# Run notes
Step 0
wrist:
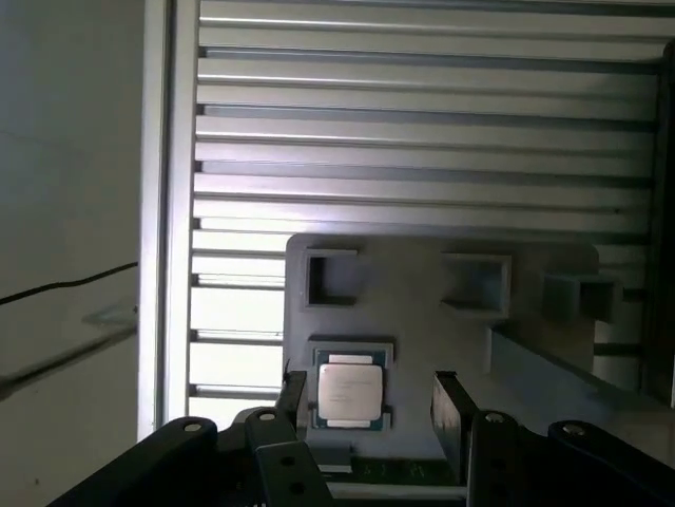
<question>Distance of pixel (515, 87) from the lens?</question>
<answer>Around 29cm.</answer>
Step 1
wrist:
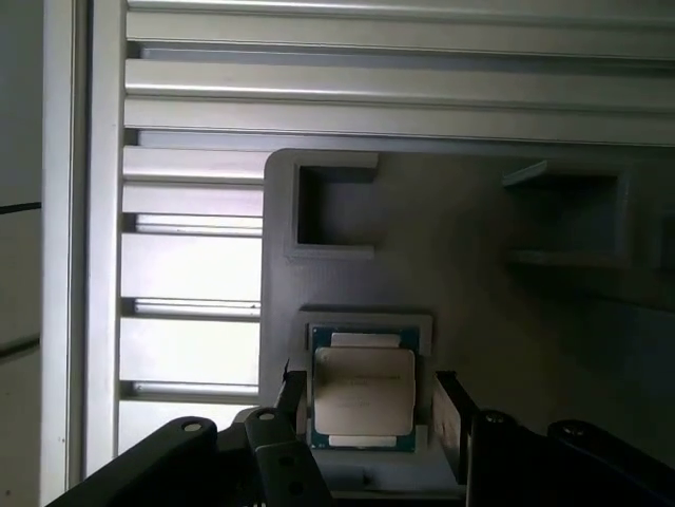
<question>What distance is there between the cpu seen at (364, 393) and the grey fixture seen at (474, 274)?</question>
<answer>They're about 7cm apart.</answer>
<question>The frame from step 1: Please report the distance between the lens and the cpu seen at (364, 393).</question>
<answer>Roughly 17cm from the viewpoint.</answer>
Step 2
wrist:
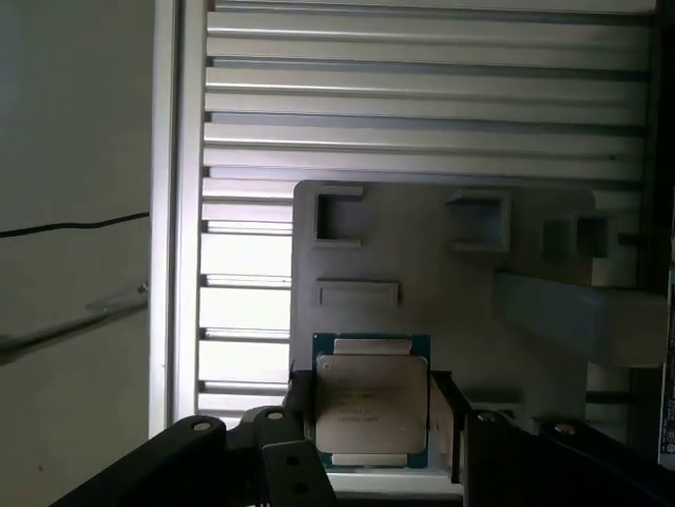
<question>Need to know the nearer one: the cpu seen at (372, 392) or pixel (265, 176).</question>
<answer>the cpu seen at (372, 392)</answer>
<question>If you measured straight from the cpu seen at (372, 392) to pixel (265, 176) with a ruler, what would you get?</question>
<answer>Looks like 20cm.</answer>
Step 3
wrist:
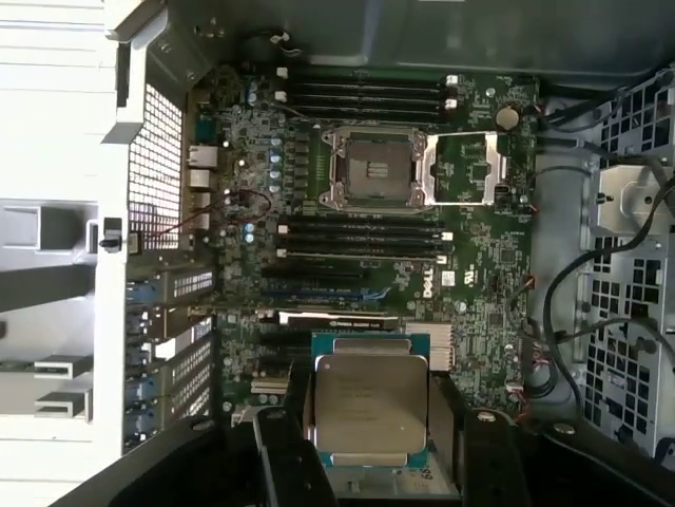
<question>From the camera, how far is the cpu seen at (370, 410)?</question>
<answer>The cpu seen at (370, 410) sits about 16cm away.</answer>
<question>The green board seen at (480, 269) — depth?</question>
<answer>Roughly 38cm.</answer>
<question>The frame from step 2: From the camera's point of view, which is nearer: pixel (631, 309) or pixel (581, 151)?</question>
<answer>Pixel (631, 309) is in front.</answer>
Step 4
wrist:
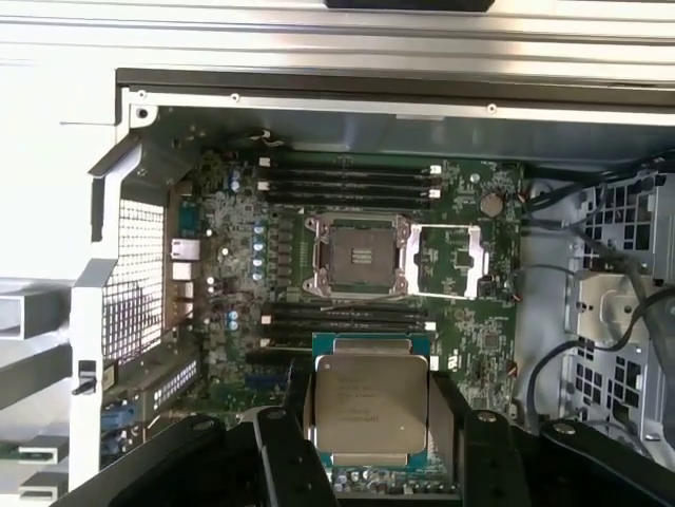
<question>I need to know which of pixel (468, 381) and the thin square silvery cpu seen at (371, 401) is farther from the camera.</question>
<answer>Pixel (468, 381) is farther.</answer>
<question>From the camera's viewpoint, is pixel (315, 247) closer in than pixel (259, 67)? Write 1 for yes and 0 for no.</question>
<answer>0</answer>
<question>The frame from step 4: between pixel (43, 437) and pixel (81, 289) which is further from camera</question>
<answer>The farther one is pixel (43, 437).</answer>
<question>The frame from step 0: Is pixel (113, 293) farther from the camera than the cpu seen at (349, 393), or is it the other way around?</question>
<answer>Pixel (113, 293) is further away.</answer>
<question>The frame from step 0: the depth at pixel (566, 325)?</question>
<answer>Looks like 29cm.</answer>
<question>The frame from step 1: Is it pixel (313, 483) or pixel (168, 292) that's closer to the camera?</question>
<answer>The closer one is pixel (313, 483).</answer>
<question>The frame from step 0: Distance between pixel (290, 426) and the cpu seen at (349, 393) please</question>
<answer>Just about 18cm.</answer>
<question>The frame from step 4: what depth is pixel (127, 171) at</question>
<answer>Around 24cm.</answer>
